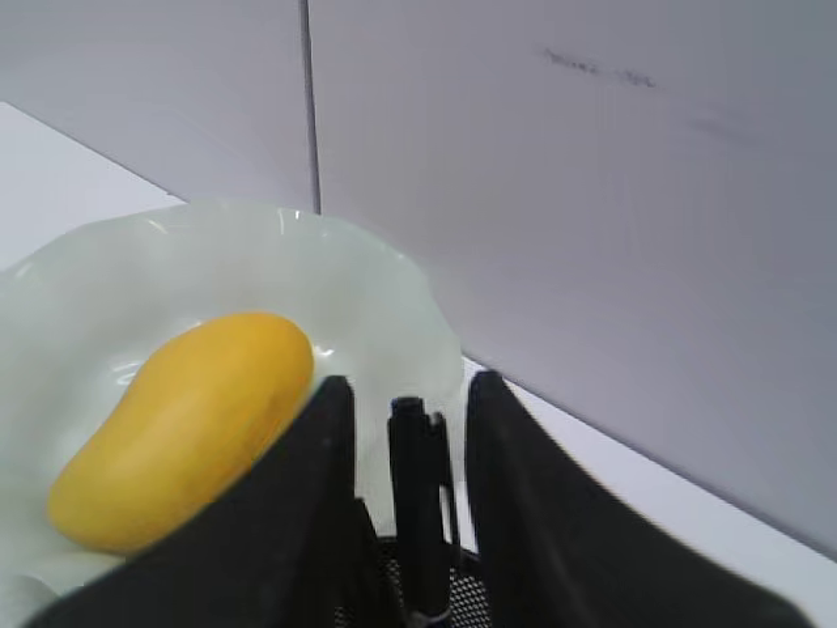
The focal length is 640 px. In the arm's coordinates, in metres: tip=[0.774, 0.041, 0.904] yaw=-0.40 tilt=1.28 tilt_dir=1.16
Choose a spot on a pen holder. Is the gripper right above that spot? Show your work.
Pen holder: at (466, 595)
Where the gripper would land: (414, 424)
Gap right in the image ≈ 0.021 m
Gap up in the image ≈ 0.020 m, ignoring height (the point only appears below the landing spot because of the viewpoint)
Image right, in the arm's axes = (cos(yaw), sin(yaw)) = (cos(-0.40), sin(-0.40)) = (0.921, -0.389)
Image up, in the arm's axes = (-sin(yaw), cos(yaw)) = (0.389, 0.921)
Move = gap right × image right + gap up × image up = 0.021 × (0.921, -0.389) + 0.020 × (0.389, 0.921) = (0.027, 0.010) m
New position = tip + move = (0.774, 0.041) + (0.027, 0.010) = (0.801, 0.051) m
Length of the move = √(0.027² + 0.010²) = 0.029 m
Lined up (within 0.02 m)? 0.029 ≥ 0.02, so no
